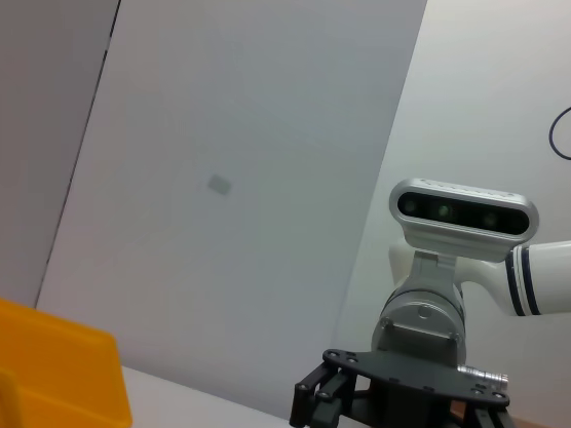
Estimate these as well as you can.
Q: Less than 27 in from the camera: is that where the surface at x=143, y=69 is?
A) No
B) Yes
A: A) No
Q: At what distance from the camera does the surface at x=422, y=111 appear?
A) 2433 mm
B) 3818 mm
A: A) 2433 mm
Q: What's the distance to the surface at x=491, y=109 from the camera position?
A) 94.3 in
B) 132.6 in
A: A) 94.3 in
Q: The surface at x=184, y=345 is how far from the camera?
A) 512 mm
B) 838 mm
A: B) 838 mm
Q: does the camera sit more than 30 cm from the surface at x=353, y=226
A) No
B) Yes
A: B) Yes
